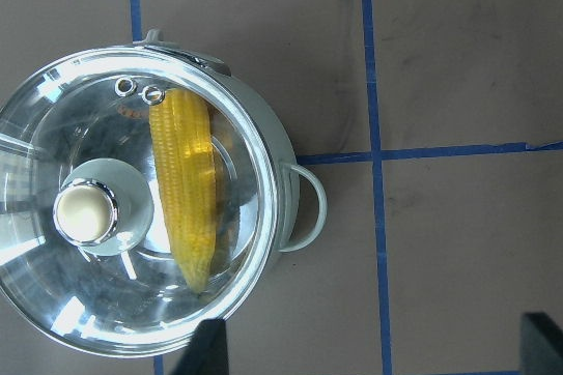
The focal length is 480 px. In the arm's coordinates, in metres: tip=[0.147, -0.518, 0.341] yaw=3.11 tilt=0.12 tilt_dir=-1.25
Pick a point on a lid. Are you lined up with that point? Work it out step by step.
Lid: at (104, 314)
Going straight down, the gripper lands at: (361, 210)
Offset right in the image: about -0.215 m
Offset up in the image: about -0.071 m
Image right, in the arm's axes = (cos(yaw), sin(yaw)) = (cos(3.11), sin(3.11)) = (-1.000, 0.032)
Image up, in the arm's axes = (-sin(yaw), cos(yaw)) = (-0.032, -1.000)
Move = offset right * image right + offset up * image up = -0.215 * (-1.000, 0.032) + (-0.071) * (-0.032, -1.000) = (0.217, 0.064) m
Goal = tip + move = (0.147, -0.518) + (0.217, 0.064) = (0.364, -0.454) m
Distance to move = sqrt(0.217^2 + 0.064^2) = 0.226 m
Lined up (within 0.02 m)? 0.226 >= 0.02, so no
